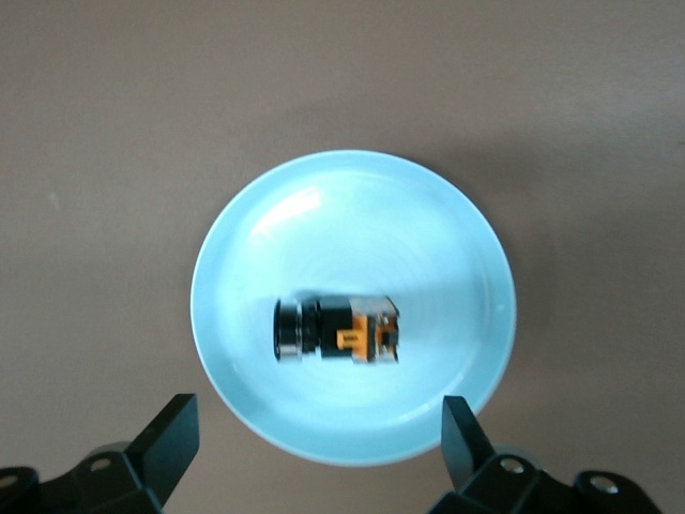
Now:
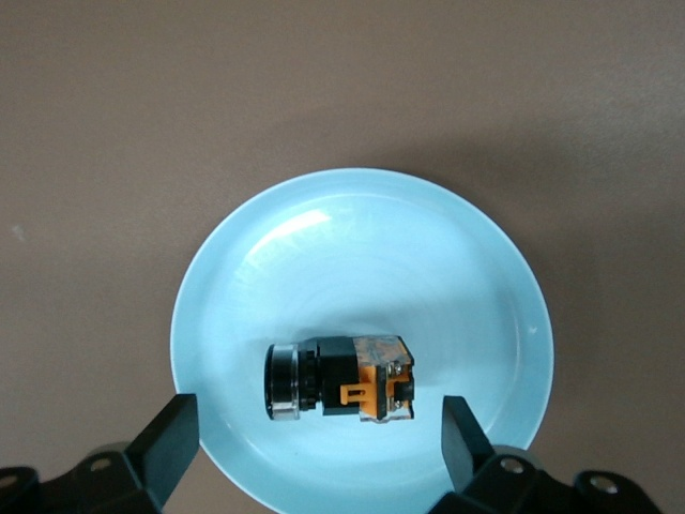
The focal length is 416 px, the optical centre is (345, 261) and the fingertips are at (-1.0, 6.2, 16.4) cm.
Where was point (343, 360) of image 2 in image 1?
[339, 312]
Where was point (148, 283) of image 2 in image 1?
[169, 248]
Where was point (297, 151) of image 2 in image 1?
[303, 135]
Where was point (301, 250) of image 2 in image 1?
[304, 220]
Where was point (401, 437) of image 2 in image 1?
[387, 381]
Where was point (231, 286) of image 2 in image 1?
[243, 251]
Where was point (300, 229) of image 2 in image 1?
[304, 203]
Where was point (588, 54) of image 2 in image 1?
[551, 60]
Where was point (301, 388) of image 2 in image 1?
[304, 336]
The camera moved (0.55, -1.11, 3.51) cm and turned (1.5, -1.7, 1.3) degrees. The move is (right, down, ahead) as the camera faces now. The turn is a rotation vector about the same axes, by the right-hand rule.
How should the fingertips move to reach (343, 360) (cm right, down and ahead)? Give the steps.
In image 1: (339, 312)
Lens distortion: small
Corrected for the turn = (339, 312) rotated by (-1.5, 1.7, -1.3) degrees = (353, 323)
Parallax in y = 323 - 360 = -37 px
Pixels from centre = 323 - 261 = 62 px
Depth = (focal length * move down - pixels from centre * move ahead) / parallax = (416 * (-1.11) - 62 * 3.51) / (-37) = (-461.76 - 217.62) / (-37) = -679.38 / (-37) = 18.4 cm
Right of the camera = (x - centre x) * depth / focal length = (343 - 345) * 18.4 / 416 = -0.1 cm
Down from the camera = (y - centre y) * depth / focal length = (360 - 261) * 18.4 / 416 = 4.4 cm
Offset = (right, down, depth) - fingertips = (-0.1, 4.4, 18.4) - (-1.0, 6.2, 16.4) = (0.9, -1.8, 2.0) cm
Between the fingers? no
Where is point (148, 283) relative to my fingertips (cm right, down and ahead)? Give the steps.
In image 1: (169, 248)
Lens distortion: small
Corrected for the turn = (169, 248) rotated by (-1.5, 1.7, -1.3) degrees = (183, 263)
Parallax in x = 183 - 148 = 35 px
Pixels from centre = 183 - 345 = -162 px
Depth = (focal length * move right - pixels from centre * move ahead) / parallax = (416 * 0.55 - (-162) * 3.51) / 35 = (228.8 - (-568.62)) / 35 = 797.42 / 35 = 22.8 cm
Right of the camera = (x - centre x) * depth / focal length = (148 - 345) * 22.8 / 416 = -10.8 cm
Down from the camera = (y - centre y) * depth / focal length = (283 - 261) * 22.8 / 416 = 1.2 cm
Offset = (right, down, depth) - fingertips = (-10.8, 1.2, 22.8) - (-1.0, 6.2, 16.4) = (-9.8, -5.0, 6.4) cm
Between the fingers? no
